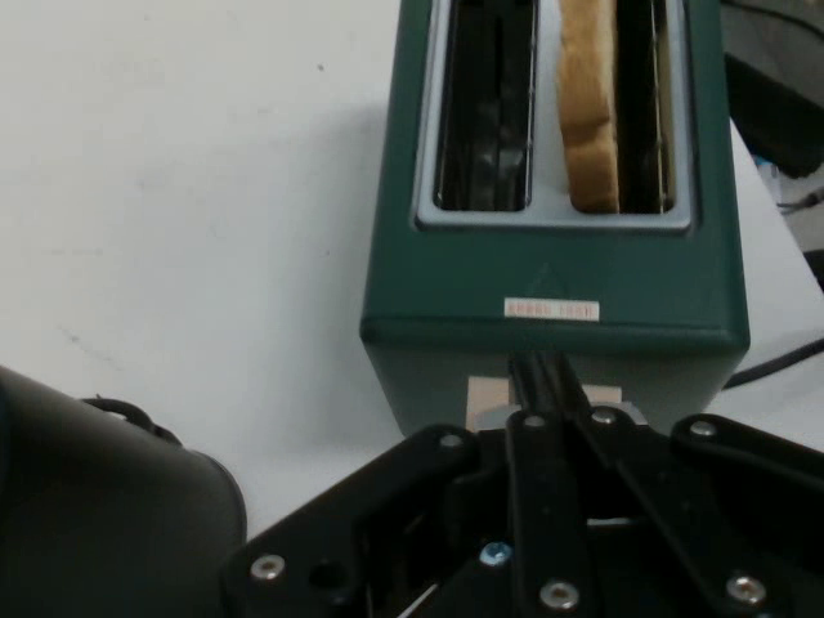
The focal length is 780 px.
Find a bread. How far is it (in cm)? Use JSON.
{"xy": [585, 76], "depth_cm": 25.1}
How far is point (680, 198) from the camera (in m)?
0.271
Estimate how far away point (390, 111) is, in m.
0.307
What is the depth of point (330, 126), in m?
0.499
